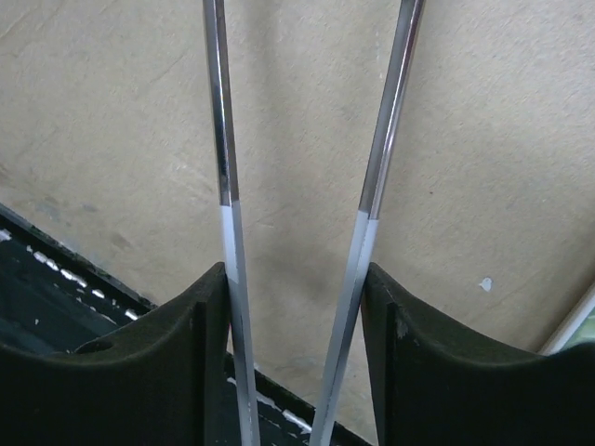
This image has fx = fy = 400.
(1) Could you work out the distance between pixel column 279, row 286 and pixel column 430, row 141 (inches)?
Solution: About 3.5 in
(2) How distant is pixel column 557, row 92 from pixel column 278, row 225 (inches)?
Solution: About 4.6 in
(3) Quick check: how far is pixel column 572, row 268 from pixel column 422, row 297 (inches)?
Solution: About 2.4 in
(4) which of pixel column 557, row 92 and pixel column 279, row 286 does the camera see from farther away
Solution: Pixel column 279, row 286
(5) pixel column 278, row 225 further than 3 in from cam
True or false?
Solution: True
